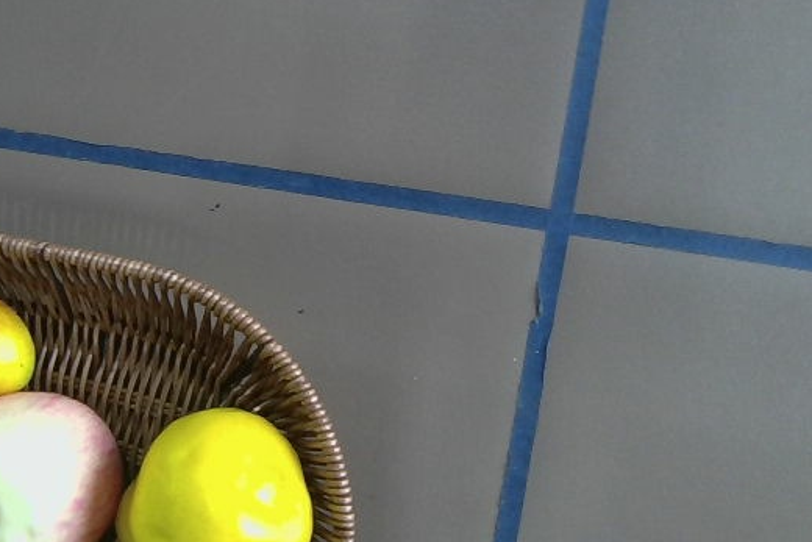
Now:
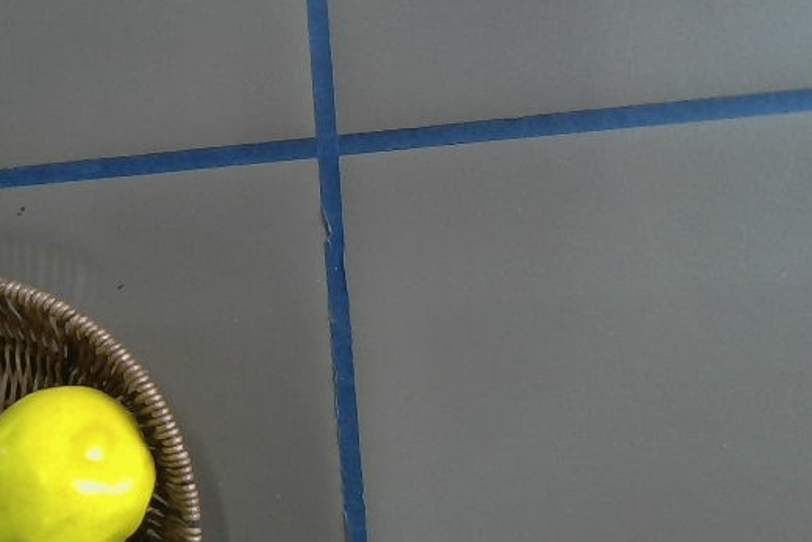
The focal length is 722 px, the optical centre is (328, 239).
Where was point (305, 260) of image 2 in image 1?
[505, 334]
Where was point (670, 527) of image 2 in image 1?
out of view
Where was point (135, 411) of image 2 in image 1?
[300, 452]
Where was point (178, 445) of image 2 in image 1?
[347, 506]
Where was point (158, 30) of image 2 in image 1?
[406, 55]
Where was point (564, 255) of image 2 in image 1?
[791, 401]
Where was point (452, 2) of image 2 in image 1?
[734, 103]
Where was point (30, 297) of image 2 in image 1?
[228, 311]
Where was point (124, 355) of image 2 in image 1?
[312, 396]
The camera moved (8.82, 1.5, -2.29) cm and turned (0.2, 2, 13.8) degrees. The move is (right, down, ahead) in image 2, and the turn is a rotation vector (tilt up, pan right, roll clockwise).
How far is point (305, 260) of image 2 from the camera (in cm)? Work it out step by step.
In image 1: (505, 334)
Lens distortion: small
With the camera's turn undone = (505, 334) rotated by (-0.2, -2, -13.8) degrees = (496, 294)
Shift in x = 496 - 305 = 191 px
Pixels from centre = 496 - 328 = 168 px
Depth = (focal length * move right - pixels from centre * move ahead) / shift = (722 * 8.82 - 168 * (-2.29)) / 191 = (6368.04 - (-384.72)) / 191 = 6752.76 / 191 = 35.4 cm
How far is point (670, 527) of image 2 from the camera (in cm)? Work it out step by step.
In image 1: out of view, so can't triangulate
Depth by eye: about 33.4 cm
